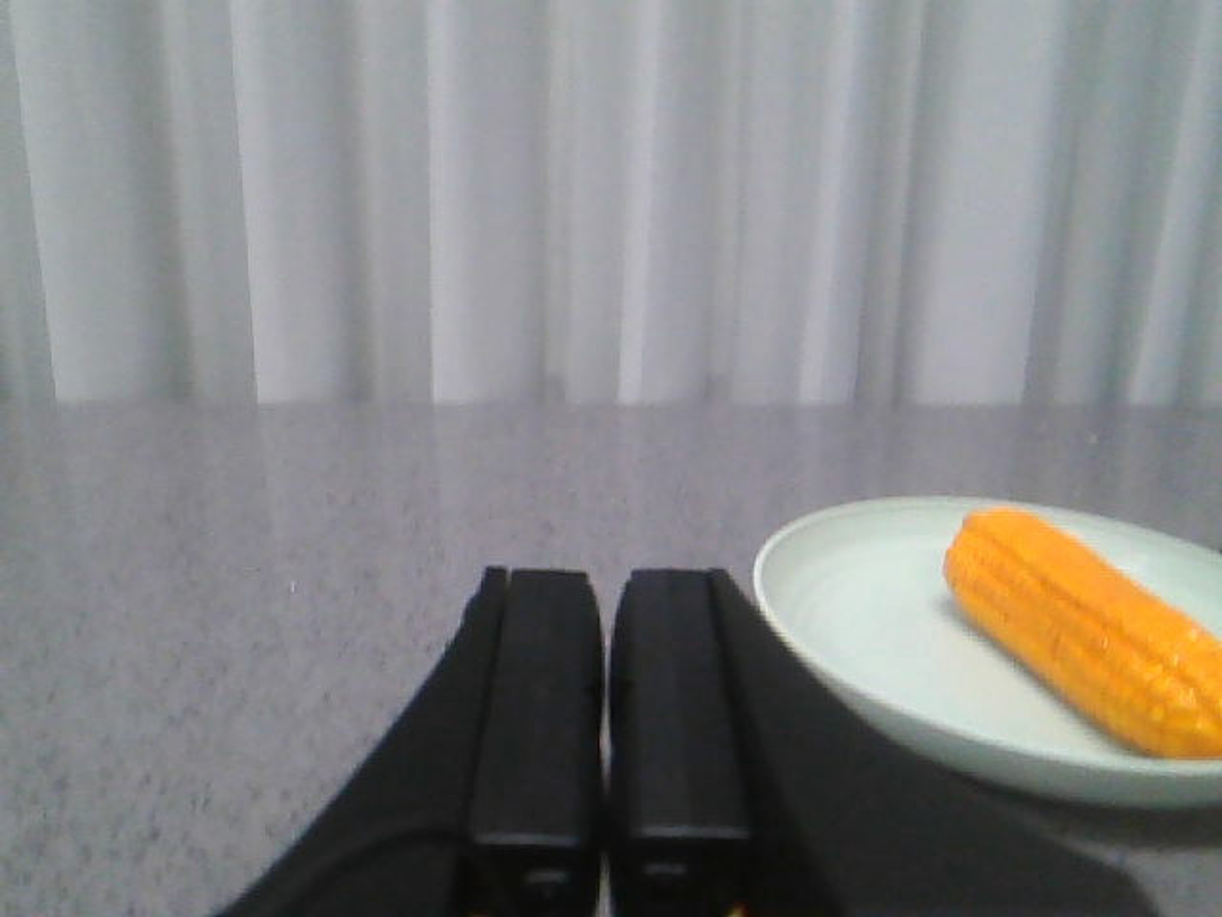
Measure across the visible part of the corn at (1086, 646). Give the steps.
Physical size: about 4.4 cm
Opposite edges: (1056, 690), (1131, 582)
Apparent size = sqrt((1131 - 1056)^2 + (690 - 582)^2) = 131 px
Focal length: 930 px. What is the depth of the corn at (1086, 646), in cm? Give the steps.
Depth = focal length * physical size / apparent size = 930 * 4.4 / 131 = 31.2 cm
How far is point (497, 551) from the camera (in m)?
0.448
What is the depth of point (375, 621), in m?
0.380
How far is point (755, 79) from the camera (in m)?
0.700
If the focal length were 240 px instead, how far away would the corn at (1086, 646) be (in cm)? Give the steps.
Depth = focal length * physical size / apparent size = 240 * 4.4 / 131 = 8.1 cm
